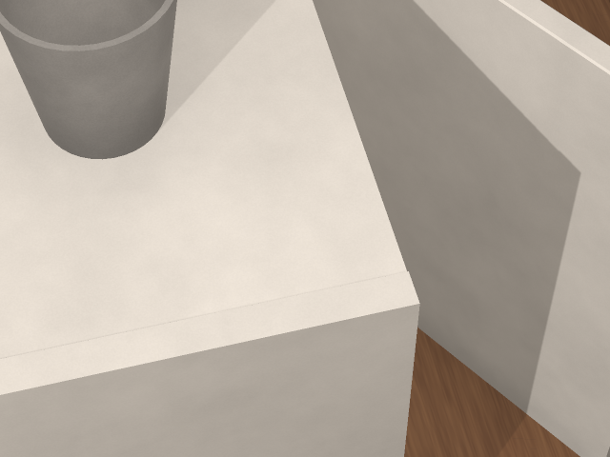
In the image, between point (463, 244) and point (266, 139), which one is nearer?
point (266, 139)

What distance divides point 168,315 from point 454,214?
0.977 ft

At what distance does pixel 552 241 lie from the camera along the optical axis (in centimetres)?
87.5

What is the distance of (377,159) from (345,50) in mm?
79

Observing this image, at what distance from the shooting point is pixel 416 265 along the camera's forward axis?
1005mm

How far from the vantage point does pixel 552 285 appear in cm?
90.3

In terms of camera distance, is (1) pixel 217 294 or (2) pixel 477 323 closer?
(1) pixel 217 294

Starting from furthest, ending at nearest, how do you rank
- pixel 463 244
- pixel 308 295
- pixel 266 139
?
pixel 463 244 → pixel 266 139 → pixel 308 295

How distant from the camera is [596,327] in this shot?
89.6cm

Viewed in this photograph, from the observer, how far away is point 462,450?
39.72 inches

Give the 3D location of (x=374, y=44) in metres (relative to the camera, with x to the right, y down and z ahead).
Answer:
(0.037, -0.100, 0.884)

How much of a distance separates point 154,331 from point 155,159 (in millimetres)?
90

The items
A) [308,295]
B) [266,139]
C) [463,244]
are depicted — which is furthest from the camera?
[463,244]

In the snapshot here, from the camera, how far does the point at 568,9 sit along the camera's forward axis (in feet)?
4.005

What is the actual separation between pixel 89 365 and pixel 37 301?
0.039 metres

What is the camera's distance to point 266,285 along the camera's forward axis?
684 millimetres

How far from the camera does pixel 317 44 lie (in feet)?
2.497

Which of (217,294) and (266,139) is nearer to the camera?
(217,294)

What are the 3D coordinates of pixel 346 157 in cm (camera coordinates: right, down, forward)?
(1.8, -3.1, 72.3)

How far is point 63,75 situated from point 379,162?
0.330 metres

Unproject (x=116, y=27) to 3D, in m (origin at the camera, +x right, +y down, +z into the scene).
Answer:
(-0.084, -0.090, 0.733)

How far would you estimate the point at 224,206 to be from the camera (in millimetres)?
707

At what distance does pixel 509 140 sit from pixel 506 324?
0.526ft
